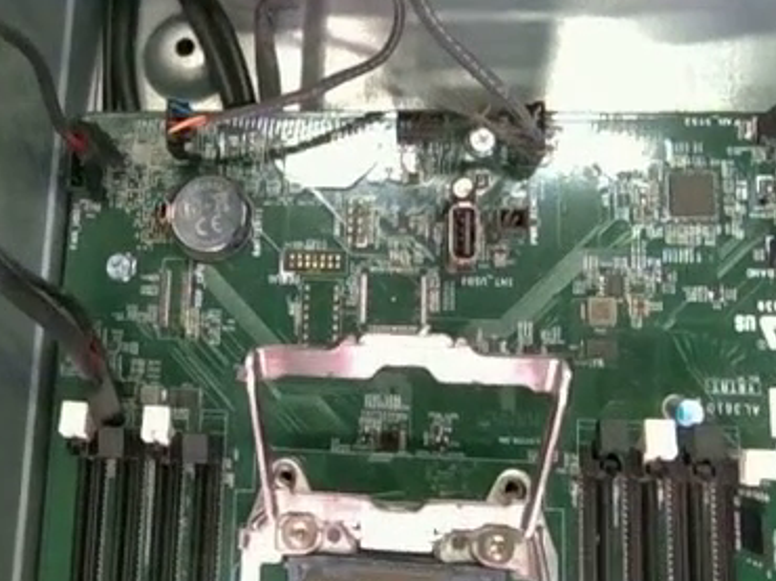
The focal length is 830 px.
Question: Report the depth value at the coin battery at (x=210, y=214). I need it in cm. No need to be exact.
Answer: about 22 centimetres

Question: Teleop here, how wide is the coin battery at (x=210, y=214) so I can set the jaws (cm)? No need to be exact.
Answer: about 2 centimetres

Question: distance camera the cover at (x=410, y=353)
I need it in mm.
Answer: about 156 millimetres

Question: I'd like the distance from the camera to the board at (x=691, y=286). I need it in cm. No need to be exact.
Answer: about 20 centimetres

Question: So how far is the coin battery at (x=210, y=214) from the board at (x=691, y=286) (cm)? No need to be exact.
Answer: about 12 centimetres

